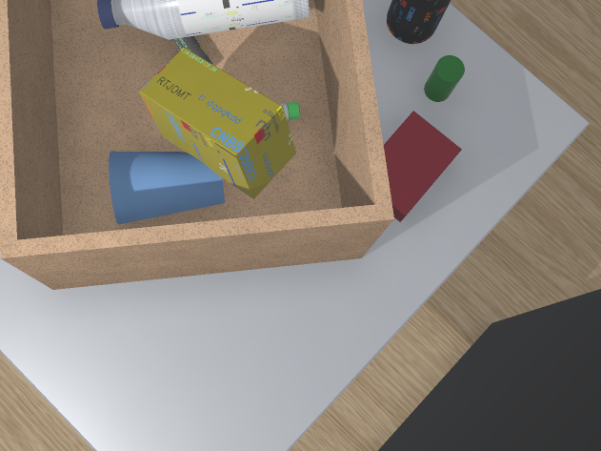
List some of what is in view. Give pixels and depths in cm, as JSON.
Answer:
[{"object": "cup", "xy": [160, 184], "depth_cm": 71.1}, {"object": "bottle", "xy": [202, 9], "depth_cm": 72.9}, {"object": "box", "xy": [415, 161], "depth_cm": 77.4}]

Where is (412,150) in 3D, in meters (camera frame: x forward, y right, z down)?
(0.776, 0.109, -0.073)

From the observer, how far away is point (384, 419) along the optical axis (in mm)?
1546

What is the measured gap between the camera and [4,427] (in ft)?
4.884

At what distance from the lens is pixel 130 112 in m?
0.790

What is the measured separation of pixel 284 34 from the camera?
2.691ft

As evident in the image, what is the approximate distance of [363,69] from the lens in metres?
0.637

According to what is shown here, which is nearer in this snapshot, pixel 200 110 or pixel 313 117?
pixel 200 110

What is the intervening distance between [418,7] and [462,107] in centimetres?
12.0

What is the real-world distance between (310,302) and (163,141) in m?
0.217

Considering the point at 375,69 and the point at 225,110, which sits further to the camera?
the point at 375,69

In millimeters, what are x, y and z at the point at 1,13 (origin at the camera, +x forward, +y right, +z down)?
(626, -241, -170)

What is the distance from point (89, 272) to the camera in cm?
68.0

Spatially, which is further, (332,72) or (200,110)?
(332,72)

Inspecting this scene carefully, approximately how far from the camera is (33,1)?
28.72 inches

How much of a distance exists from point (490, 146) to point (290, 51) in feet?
0.739

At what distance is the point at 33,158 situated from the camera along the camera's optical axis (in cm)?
66.7

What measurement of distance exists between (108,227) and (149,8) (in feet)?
0.695
